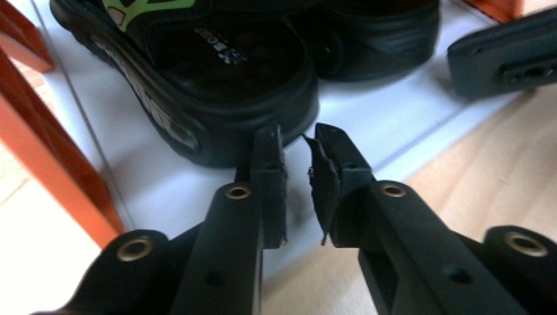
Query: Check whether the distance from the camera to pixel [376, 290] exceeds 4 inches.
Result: no
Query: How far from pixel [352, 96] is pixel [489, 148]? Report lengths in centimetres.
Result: 7.2 centimetres
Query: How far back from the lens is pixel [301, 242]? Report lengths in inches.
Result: 4.5 inches
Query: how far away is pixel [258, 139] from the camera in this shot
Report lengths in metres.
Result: 0.090 metres
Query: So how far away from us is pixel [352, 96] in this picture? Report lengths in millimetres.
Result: 148 millimetres
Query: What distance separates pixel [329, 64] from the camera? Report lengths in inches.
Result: 5.4 inches
